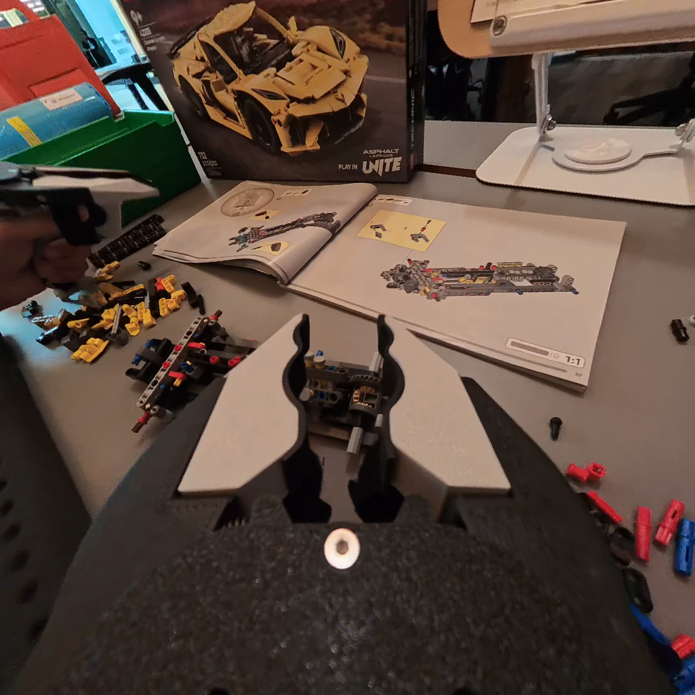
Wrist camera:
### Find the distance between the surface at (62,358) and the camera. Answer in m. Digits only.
0.301

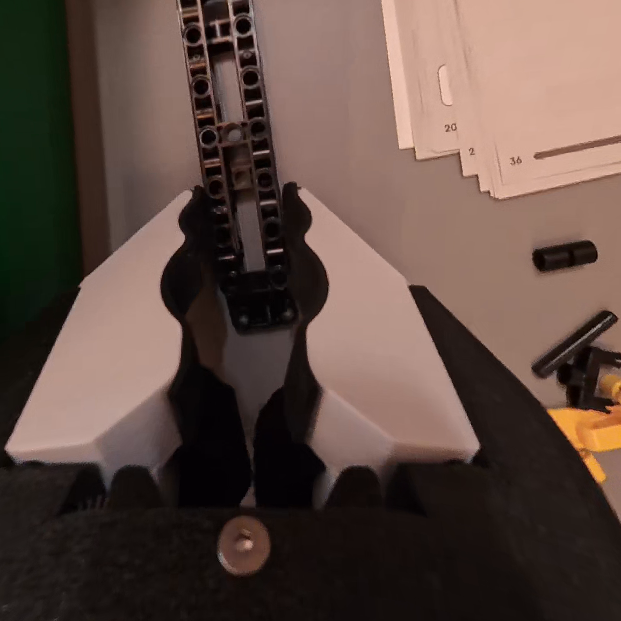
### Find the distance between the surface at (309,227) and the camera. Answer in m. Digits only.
0.115

